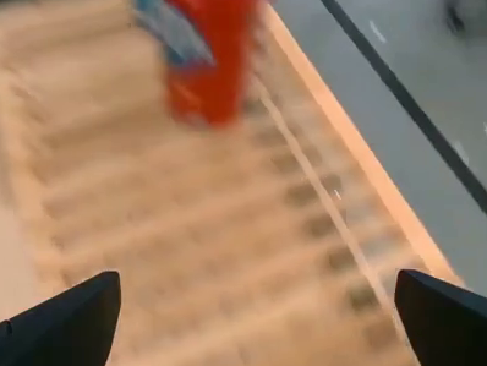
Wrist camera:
Can you tell me the distance from the gripper's fingers to the red can at [206, 22]?
About 15.9 centimetres.
